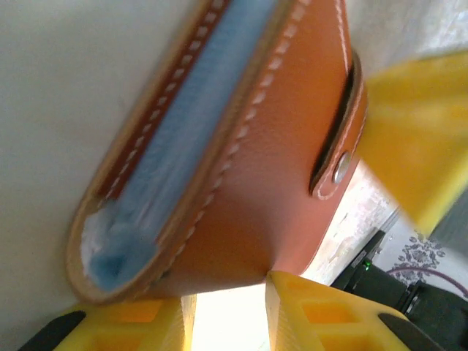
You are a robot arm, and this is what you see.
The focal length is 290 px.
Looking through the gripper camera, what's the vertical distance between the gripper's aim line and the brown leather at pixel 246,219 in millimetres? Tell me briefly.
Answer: Looks like 31 millimeters up.
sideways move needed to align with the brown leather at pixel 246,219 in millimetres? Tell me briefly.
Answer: From here, 3 millimeters to the right.
